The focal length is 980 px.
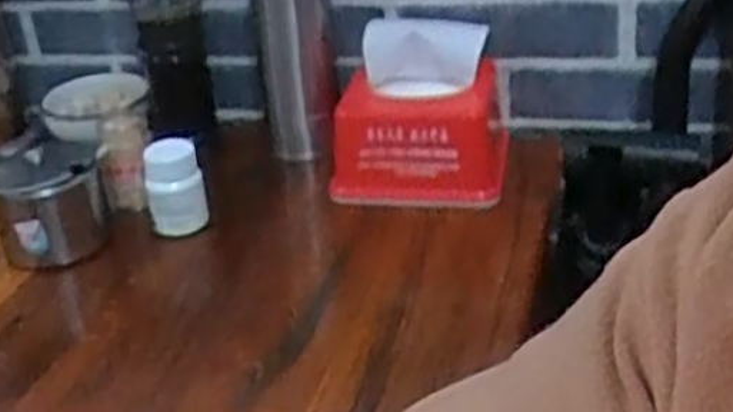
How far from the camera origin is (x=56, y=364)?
580 millimetres

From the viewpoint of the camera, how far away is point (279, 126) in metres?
0.82

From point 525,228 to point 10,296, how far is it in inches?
14.19

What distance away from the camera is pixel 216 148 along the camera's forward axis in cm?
86.7

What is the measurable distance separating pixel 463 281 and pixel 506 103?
0.730 ft

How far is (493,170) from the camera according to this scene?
73.6 cm

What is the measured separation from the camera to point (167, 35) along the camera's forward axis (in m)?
0.82

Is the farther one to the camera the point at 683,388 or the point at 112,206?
the point at 112,206

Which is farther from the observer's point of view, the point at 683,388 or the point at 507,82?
the point at 507,82

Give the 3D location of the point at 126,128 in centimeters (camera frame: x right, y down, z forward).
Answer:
(-18.2, -5.9, 72.9)

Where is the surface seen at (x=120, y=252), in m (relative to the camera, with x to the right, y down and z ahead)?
(-0.181, 0.035, 0.712)

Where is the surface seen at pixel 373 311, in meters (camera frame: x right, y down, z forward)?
(0.004, 0.065, 0.613)

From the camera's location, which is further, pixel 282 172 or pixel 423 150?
pixel 282 172

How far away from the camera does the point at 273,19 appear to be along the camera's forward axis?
29.98 inches

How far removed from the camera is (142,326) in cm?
62.3

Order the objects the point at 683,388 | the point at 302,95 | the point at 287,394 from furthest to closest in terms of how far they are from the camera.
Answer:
the point at 302,95, the point at 287,394, the point at 683,388

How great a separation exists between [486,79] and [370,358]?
0.877ft

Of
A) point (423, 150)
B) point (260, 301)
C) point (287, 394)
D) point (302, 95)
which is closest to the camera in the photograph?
point (287, 394)

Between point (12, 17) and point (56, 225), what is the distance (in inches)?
12.58

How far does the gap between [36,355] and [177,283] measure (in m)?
0.12

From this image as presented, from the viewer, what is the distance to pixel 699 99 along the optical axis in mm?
769

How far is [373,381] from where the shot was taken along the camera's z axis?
55.2 centimetres

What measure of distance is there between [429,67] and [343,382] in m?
0.31
